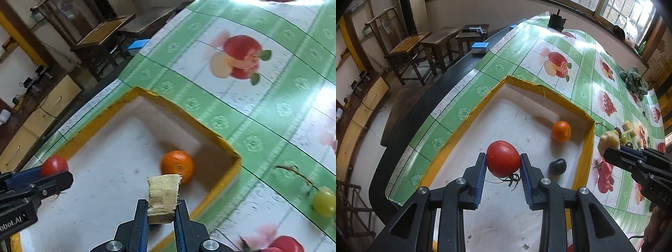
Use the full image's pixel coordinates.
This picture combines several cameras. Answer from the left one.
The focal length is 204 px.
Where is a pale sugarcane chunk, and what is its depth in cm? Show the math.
Position in the image: (162, 197)
Edge pixels: (164, 174), (164, 223)
Apparent size = 223 - 174 = 49 px
Actual size ≈ 2.9 cm
Depth = focal length · actual size / apparent size = 204 · 2.9 / 49 = 12.1 cm
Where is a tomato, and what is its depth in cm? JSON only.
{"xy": [55, 165], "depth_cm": 18.8}
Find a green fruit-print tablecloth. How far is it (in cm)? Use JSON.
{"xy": [270, 118], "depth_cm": 21.8}
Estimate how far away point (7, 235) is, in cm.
9.9
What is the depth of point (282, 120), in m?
0.211
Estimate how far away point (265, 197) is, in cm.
18.1
